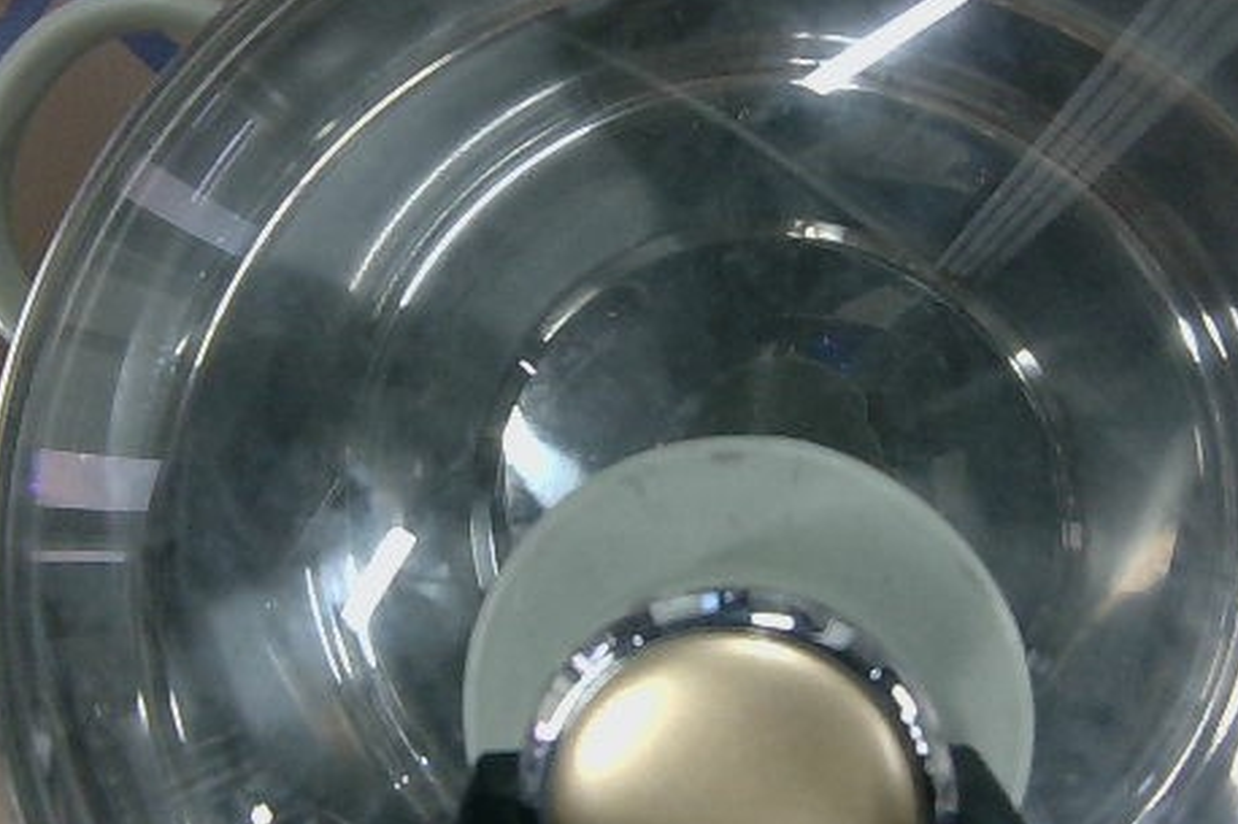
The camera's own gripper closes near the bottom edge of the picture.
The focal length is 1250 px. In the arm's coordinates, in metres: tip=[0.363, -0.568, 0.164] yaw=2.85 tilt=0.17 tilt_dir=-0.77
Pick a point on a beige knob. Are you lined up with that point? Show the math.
Beige knob: at (736, 809)
Where the gripper would land: (725, 817)
Error right in the picture ≈ 0.003 m
Error up in the picture ≈ 0.010 m
Picture right, in the arm's axes = (cos(yaw), sin(yaw)) = (cos(2.85), sin(2.85)) = (-0.958, 0.287)
Picture up, in the arm's axes = (-sin(yaw), cos(yaw)) = (-0.287, -0.958)
Move = error right × picture right + error up × picture up = 0.003 × (-0.958, 0.287) + 0.010 × (-0.287, -0.958) = (-0.006, -0.009) m
Target = tip + move = (0.363, -0.568) + (-0.006, -0.009) = (0.357, -0.577) m
Distance to move = √((-0.006)² + (-0.009)²) = 0.011 m
Lined up (within 0.02 m)? 0.011 < 0.02, so yes
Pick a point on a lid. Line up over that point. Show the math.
Lid: at (885, 128)
Where the gripper would land: (725, 817)
Error right in the picture ≈ 0.025 m
Error up in the picture ≈ 0.101 m
Picture right, in the arm's axes = (cos(yaw), sin(yaw)) = (cos(2.85), sin(2.85)) = (-0.958, 0.287)
Picture up, in the arm's axes = (-sin(yaw), cos(yaw)) = (-0.287, -0.958)
Move = error right × picture right + error up × picture up = 0.025 × (-0.958, 0.287) + 0.101 × (-0.287, -0.958) = (-0.053, -0.090) m
Target = tip + move = (0.363, -0.568) + (-0.053, -0.090) = (0.310, -0.658) m
Distance to move = √((-0.053)² + (-0.090)²) = 0.104 m
Lined up to begin with (within 0.02 m)? 0.104 ≥ 0.02, so no
